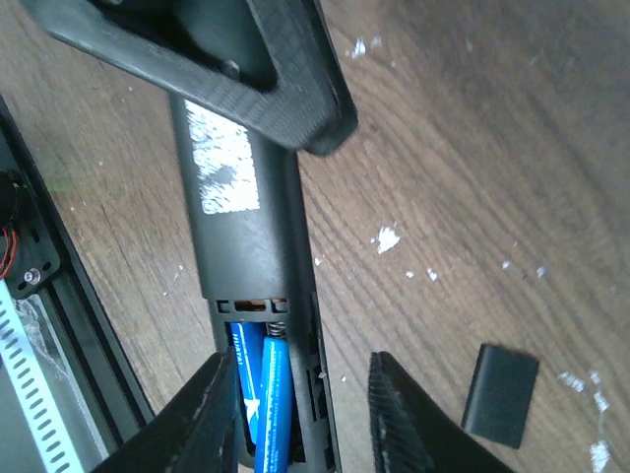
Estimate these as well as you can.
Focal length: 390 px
Q1. How far does the blue battery near (277, 394) sit from the gripper fingertips?
A1. 28 millimeters.

